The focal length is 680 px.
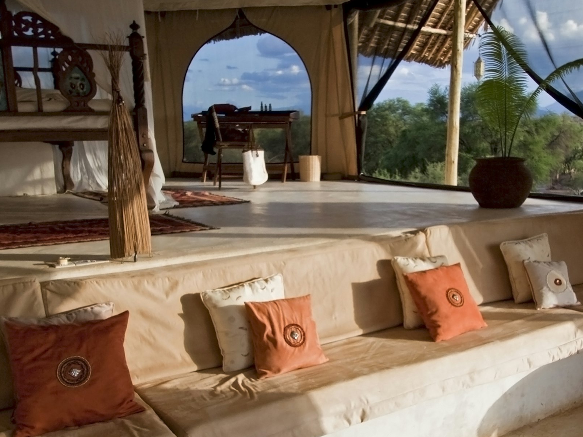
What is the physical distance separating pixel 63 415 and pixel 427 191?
16.5ft

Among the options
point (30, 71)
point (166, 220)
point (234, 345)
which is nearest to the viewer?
point (234, 345)

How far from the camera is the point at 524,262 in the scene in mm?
3847

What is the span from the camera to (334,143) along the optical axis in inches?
338

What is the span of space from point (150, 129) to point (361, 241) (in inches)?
92.8

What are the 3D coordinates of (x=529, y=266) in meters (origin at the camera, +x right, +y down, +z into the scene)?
(1.38, 0.28, 3.80)

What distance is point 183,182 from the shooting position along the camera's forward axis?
7.93m

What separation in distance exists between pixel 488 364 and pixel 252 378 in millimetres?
1126

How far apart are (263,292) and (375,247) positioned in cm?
83

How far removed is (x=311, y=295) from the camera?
10.9 ft

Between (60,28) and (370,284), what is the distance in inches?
128

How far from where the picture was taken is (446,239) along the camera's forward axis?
392cm

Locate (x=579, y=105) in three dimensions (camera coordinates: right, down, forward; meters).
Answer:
(2.26, -0.87, 5.25)

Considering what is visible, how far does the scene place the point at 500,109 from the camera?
4.94 metres

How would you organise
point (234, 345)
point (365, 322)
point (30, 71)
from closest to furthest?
point (234, 345) → point (365, 322) → point (30, 71)

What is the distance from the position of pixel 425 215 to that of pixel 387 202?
36.3 inches

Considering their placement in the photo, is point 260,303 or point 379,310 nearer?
point 260,303

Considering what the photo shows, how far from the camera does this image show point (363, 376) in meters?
2.75

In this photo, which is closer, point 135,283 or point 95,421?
point 95,421

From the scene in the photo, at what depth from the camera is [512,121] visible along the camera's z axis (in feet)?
16.4

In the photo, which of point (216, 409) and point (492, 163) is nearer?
point (216, 409)

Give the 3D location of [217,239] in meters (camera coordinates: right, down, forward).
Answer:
(-0.41, 0.13, 3.85)

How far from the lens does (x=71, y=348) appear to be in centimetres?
248
